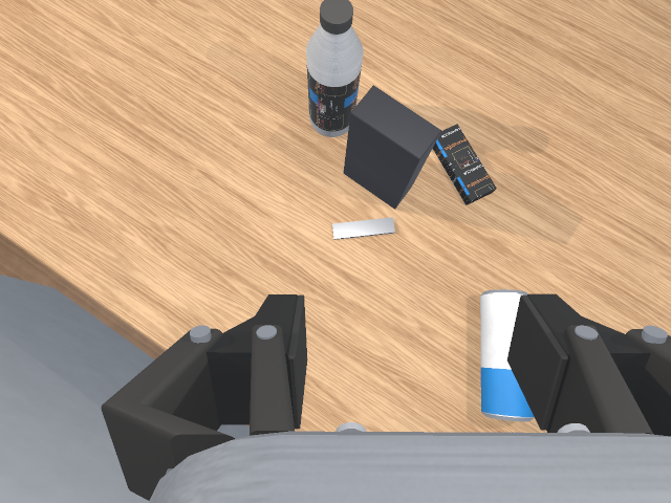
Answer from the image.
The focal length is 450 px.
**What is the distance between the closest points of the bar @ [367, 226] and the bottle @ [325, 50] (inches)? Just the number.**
4.5

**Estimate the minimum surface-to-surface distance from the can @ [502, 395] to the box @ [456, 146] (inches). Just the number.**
4.3

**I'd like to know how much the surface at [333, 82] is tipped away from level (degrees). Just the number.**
90

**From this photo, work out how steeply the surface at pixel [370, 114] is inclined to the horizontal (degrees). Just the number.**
0

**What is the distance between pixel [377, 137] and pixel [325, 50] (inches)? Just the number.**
3.8

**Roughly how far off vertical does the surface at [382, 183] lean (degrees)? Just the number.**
0

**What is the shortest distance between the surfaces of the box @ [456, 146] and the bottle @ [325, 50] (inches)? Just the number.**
3.9

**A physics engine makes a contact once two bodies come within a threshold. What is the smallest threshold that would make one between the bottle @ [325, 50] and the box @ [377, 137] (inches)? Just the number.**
1.2

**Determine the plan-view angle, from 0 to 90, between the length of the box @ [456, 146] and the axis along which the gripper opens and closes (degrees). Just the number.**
63

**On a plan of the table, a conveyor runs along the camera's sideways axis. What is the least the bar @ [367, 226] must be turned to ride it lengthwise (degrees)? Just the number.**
7

